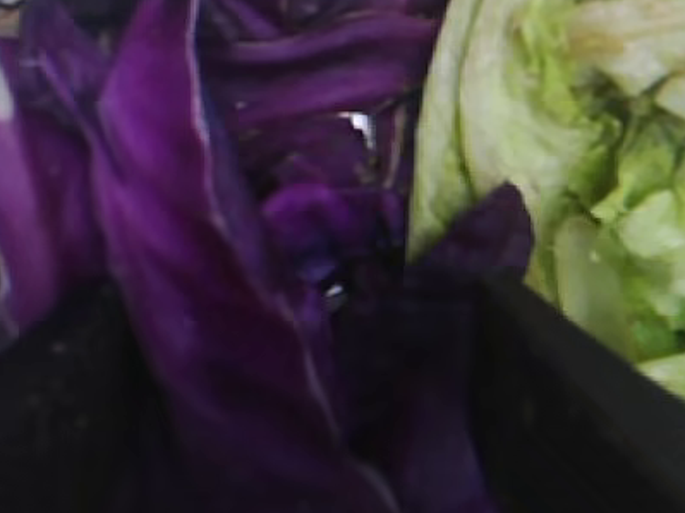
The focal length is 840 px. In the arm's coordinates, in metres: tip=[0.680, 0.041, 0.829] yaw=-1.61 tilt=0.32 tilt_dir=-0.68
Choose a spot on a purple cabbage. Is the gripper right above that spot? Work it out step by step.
Purple cabbage: pixel (210, 235)
Going straight down, the gripper lands at: (302, 337)
Offset right in the picture ≈ -0.014 m
Offset up in the picture ≈ 0.017 m
Picture right, in the arm's axes = (cos(yaw), sin(yaw)) = (cos(-1.61), sin(-1.61)) = (-0.039, -0.999)
Picture up, in the arm's axes = (-sin(yaw), cos(yaw)) = (0.999, -0.039)
Move = offset right · picture right + offset up · picture up = -0.014 · (-0.039, -0.999) + 0.017 · (0.999, -0.039) = (0.018, 0.013) m
New position = tip + move = (0.680, 0.041) + (0.018, 0.013) = (0.698, 0.054) m
Distance to move = √(0.018² + 0.013²) = 0.022 m
Lined up (within 0.02 m)? 0.022 ≥ 0.02, so no
